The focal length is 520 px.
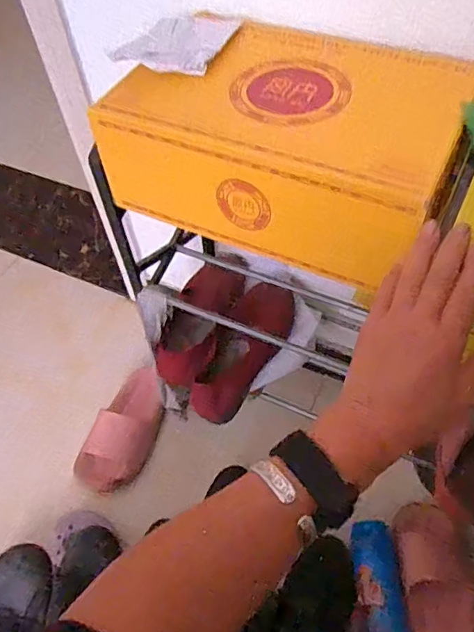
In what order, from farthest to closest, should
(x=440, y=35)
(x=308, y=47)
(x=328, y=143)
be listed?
(x=440, y=35), (x=308, y=47), (x=328, y=143)

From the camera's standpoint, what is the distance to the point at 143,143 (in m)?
0.481

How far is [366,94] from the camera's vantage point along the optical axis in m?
0.469

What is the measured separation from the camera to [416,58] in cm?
49.7

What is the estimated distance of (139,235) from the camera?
980 millimetres

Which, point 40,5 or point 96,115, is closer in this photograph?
point 96,115

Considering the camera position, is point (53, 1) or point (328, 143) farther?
point (53, 1)

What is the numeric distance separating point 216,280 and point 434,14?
49.3cm

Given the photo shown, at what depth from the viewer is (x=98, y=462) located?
2.897 feet

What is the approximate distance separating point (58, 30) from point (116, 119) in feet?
1.095

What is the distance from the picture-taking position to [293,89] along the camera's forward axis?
47.7 centimetres

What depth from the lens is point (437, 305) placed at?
356 millimetres

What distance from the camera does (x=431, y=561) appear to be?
0.756 metres

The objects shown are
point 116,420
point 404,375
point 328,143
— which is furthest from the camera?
point 116,420

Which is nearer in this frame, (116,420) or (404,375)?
(404,375)

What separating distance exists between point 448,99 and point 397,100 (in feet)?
0.147

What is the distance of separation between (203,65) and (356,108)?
151mm

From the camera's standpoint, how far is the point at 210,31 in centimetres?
54.4

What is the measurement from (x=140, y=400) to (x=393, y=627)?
21.48 inches

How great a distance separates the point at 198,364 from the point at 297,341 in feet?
0.521

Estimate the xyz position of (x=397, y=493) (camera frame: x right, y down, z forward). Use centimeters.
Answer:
(29.6, 32.7, 93.7)

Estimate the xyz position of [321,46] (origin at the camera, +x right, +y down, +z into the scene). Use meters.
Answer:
(0.083, -0.263, 0.518)

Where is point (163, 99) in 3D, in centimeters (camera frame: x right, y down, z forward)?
(-6.6, -19.5, 47.4)
